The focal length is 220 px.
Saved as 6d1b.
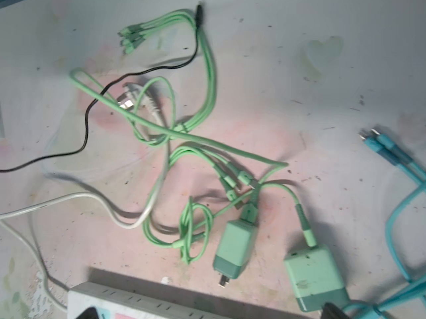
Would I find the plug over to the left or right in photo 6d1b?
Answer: right
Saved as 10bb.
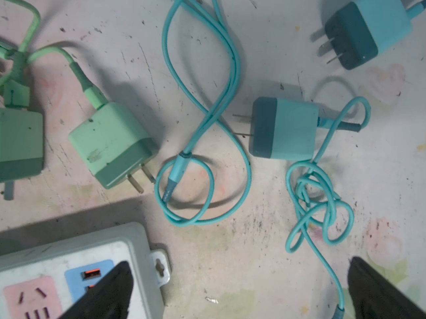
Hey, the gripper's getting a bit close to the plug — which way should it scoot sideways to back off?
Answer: right
